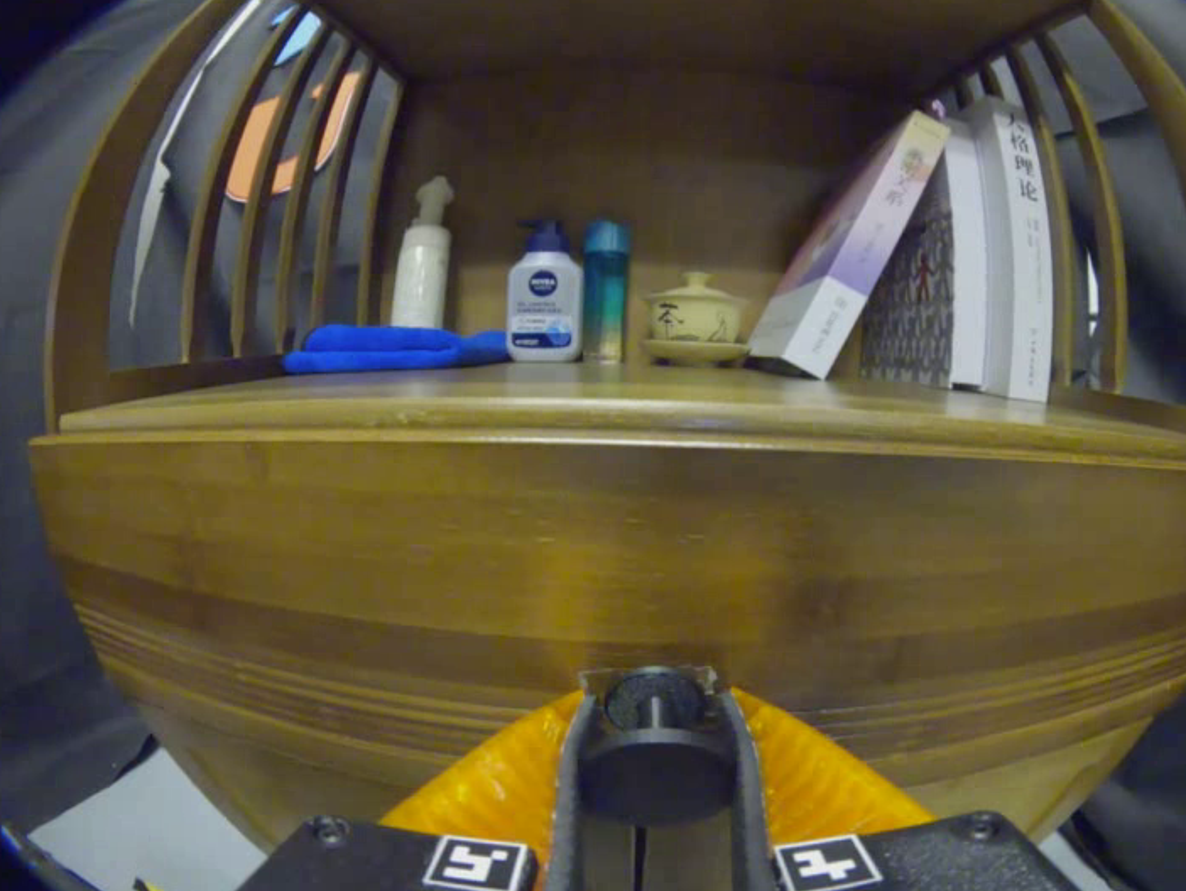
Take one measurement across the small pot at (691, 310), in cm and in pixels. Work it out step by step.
Physical size ~ 7.9 cm
Opposite edges: (649, 306), (742, 306)
Apparent size = 742 - 649 = 93 px
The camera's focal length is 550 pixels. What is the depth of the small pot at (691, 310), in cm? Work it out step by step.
Distance from the camera = focal length * physical size / apparent size = 550 * 7.9 / 93 = 46.7 cm
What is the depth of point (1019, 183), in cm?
25.6
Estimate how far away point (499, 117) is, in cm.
41.4
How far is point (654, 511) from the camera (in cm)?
13.4
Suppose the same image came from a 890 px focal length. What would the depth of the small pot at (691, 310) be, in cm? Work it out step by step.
Distance from the camera = focal length * physical size / apparent size = 890 * 7.9 / 93 = 75.6 cm
